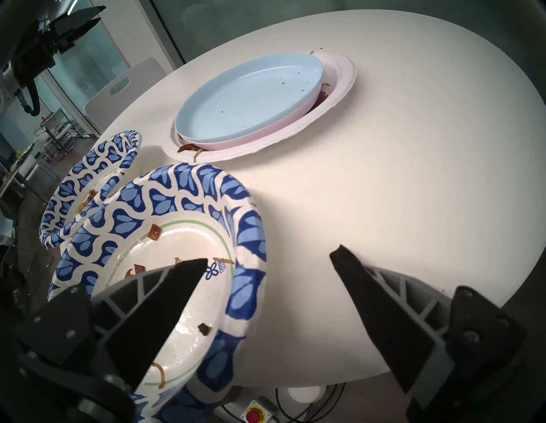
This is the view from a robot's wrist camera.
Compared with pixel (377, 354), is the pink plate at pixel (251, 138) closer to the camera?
no
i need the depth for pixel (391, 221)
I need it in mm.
about 124 mm
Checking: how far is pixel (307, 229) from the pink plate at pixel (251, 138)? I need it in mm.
about 99 mm
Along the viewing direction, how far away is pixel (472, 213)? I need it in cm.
about 10.8 cm
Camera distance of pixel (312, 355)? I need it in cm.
about 9.6 cm
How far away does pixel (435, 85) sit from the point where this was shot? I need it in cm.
about 18.9 cm
